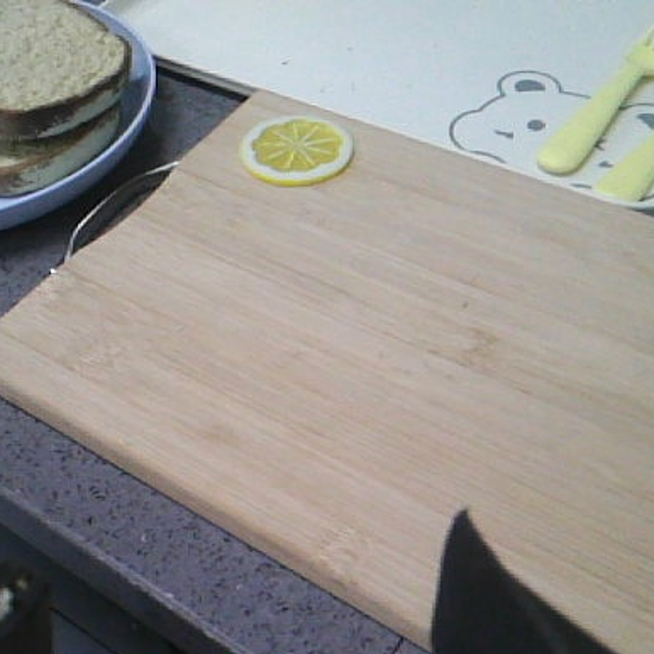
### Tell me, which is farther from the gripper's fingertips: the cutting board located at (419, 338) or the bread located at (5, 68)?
The bread.

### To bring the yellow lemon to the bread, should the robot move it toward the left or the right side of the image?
Left.

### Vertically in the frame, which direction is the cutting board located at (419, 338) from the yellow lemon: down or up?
Down.

